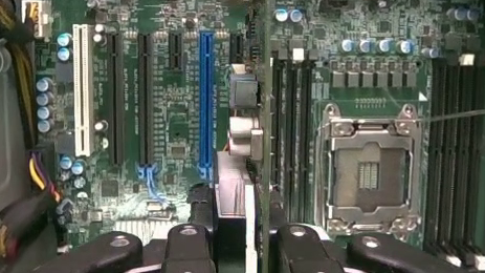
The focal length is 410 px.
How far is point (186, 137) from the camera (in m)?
0.28
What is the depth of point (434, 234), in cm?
29.7
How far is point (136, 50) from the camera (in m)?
0.28
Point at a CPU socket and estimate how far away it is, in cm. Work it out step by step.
Position in the image: (369, 180)
Opposite edges: (321, 171), (420, 172)
Apparent size = sqrt((420 - 321)^2 + (172 - 171)^2) = 99 px
True size: about 7.3 cm
Depth = focal length * true size / apparent size = 410 * 7.3 / 99 = 30.2 cm
